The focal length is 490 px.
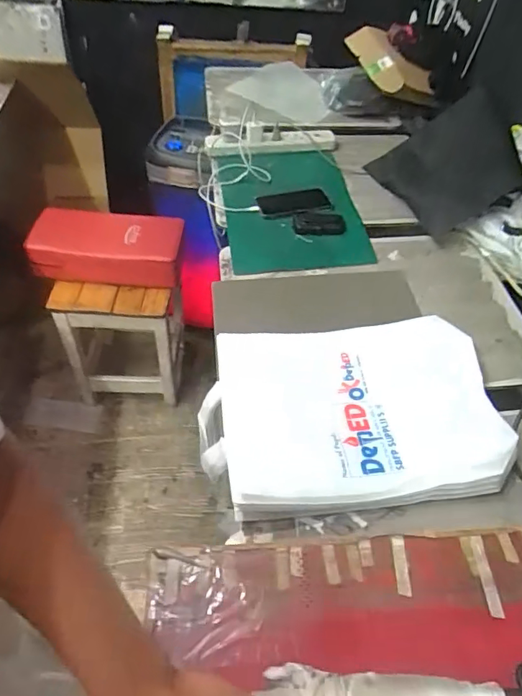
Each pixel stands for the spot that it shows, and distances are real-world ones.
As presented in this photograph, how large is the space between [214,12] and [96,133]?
558 mm

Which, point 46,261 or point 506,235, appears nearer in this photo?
point 506,235

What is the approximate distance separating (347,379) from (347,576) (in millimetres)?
370

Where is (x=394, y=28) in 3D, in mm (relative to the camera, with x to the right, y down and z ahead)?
(381, -913, 1405)

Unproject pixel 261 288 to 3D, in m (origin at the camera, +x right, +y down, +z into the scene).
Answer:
(0.002, -0.120, 0.978)

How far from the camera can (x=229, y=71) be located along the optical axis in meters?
1.58

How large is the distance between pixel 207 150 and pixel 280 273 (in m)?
0.49

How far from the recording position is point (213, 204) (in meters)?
1.10

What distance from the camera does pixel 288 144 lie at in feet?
4.08

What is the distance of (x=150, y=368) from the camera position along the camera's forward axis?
5.932 feet

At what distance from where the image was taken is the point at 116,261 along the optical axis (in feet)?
4.24

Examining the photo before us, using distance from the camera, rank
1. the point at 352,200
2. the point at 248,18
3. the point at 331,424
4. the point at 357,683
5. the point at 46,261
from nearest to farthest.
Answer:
the point at 357,683 < the point at 331,424 < the point at 352,200 < the point at 46,261 < the point at 248,18

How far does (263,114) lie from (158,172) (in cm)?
32.6

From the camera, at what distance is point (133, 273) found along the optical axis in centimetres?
131.7

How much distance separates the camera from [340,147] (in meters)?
1.26

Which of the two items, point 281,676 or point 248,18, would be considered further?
point 248,18

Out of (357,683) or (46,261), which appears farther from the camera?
(46,261)

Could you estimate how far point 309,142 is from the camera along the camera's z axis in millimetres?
1243

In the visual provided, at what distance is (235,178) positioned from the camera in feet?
3.89

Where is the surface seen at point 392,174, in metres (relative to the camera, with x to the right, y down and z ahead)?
(0.319, -0.421, 1.190)

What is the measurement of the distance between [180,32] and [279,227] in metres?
1.03

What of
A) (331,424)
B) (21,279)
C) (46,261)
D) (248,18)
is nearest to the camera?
(331,424)

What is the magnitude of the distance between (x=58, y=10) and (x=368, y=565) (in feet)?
5.97
